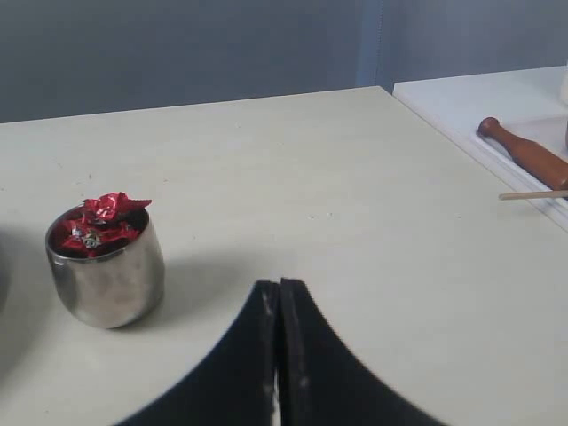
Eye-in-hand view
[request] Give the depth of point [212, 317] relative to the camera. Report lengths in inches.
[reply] Its depth is about 13.0 in.
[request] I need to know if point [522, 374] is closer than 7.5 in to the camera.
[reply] Nope.
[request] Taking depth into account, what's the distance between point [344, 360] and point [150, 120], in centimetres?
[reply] Straight line: 57.9 cm.
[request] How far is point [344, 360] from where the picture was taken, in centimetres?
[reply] 7.8 cm from the camera.
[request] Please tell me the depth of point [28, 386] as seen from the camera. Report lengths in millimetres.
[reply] The depth is 285 mm.
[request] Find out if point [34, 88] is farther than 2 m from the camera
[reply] Nope.
